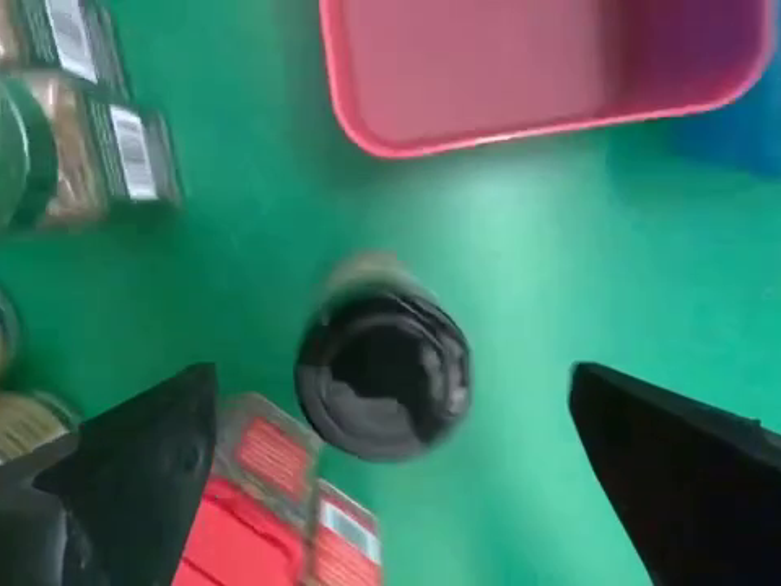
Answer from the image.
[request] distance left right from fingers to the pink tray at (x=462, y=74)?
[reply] right: 3.5 centimetres
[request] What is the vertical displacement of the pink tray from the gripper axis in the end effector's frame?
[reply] up: 6.4 centimetres
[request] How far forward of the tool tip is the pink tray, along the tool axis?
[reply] about 12.8 centimetres
